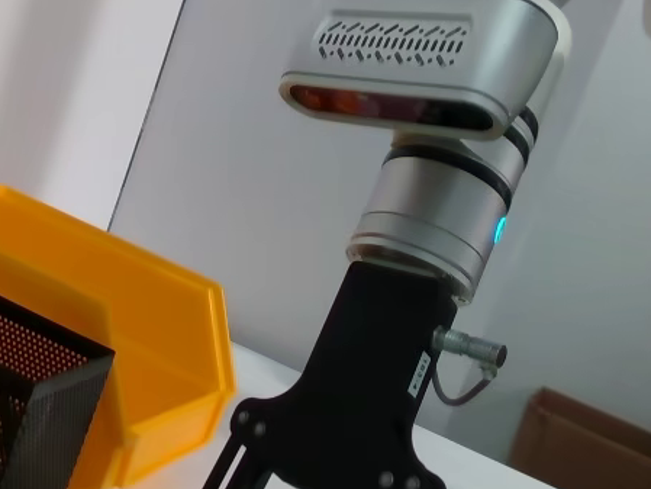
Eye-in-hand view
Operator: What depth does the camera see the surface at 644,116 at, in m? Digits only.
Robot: 2.649
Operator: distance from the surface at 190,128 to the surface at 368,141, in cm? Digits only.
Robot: 18.7
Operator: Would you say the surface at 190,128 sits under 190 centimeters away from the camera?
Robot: Yes.
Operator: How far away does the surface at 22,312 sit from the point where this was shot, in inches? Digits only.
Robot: 16.2
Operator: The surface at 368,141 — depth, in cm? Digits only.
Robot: 88.1
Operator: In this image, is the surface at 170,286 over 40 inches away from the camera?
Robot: No.
